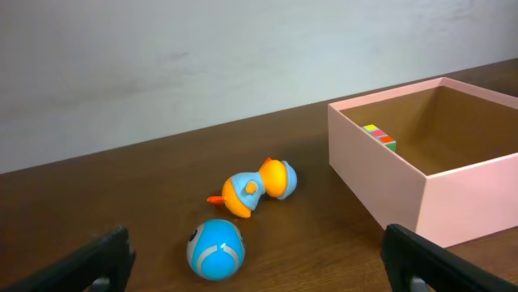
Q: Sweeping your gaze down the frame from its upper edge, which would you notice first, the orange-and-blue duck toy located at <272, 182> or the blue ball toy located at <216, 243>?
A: the orange-and-blue duck toy
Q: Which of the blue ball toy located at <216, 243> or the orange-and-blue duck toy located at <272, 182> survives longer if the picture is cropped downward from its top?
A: the blue ball toy
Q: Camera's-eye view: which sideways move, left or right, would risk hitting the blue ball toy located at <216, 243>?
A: left
